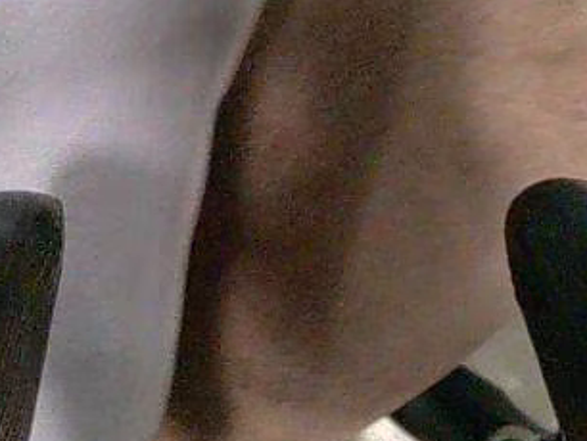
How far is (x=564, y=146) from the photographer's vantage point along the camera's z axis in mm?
241

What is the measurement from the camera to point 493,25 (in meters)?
0.229

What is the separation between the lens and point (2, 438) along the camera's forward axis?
0.260 ft

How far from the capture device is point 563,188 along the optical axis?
3.81 inches

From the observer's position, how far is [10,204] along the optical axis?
0.091 meters
